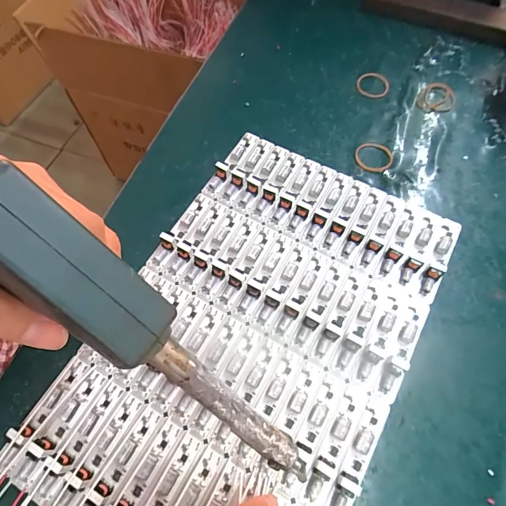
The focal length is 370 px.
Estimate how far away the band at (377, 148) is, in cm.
31.3
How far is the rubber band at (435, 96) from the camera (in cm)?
34.7
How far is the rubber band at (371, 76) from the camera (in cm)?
35.3
